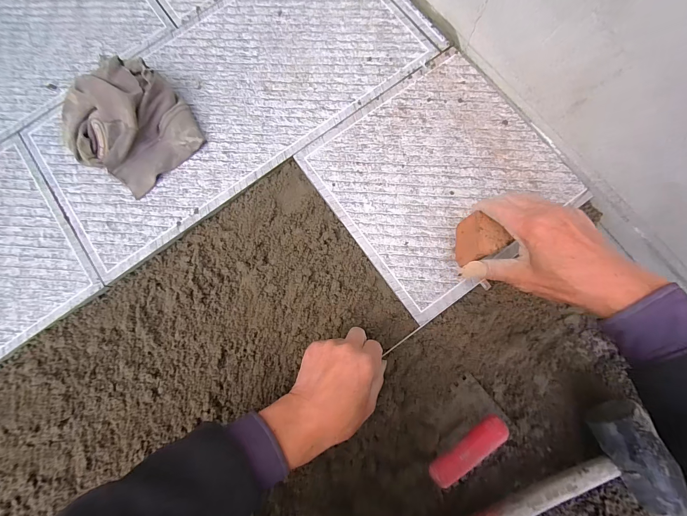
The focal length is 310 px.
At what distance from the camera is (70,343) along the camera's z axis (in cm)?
43.2

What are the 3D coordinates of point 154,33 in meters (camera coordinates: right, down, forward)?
(-0.311, -0.370, 0.504)

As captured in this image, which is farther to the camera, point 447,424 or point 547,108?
point 447,424

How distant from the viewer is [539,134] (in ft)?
1.426

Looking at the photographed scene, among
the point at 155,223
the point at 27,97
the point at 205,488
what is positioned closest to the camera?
the point at 205,488

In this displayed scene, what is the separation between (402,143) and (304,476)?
1.553ft

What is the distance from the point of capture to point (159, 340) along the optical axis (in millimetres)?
424

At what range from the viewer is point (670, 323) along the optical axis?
0.232m

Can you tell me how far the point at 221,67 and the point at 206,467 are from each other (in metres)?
0.533

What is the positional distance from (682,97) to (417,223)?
27.4cm

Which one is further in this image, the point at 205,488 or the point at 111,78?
the point at 111,78

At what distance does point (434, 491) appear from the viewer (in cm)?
45.0

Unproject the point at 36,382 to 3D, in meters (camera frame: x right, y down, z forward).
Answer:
(-0.422, 0.171, 0.420)

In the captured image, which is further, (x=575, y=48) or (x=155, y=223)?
(x=155, y=223)

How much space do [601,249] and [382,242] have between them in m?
0.231

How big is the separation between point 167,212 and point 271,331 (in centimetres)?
23.2

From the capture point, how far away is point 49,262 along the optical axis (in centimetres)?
44.8

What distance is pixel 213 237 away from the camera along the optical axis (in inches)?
17.70

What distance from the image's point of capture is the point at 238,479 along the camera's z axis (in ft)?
0.821

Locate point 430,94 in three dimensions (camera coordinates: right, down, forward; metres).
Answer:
(0.129, -0.243, 0.455)

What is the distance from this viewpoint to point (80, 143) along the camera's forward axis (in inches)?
16.96

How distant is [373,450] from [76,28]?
829 millimetres

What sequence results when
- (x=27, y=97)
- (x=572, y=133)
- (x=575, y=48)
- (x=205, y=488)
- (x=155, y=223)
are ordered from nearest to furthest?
(x=205, y=488) → (x=575, y=48) → (x=572, y=133) → (x=155, y=223) → (x=27, y=97)
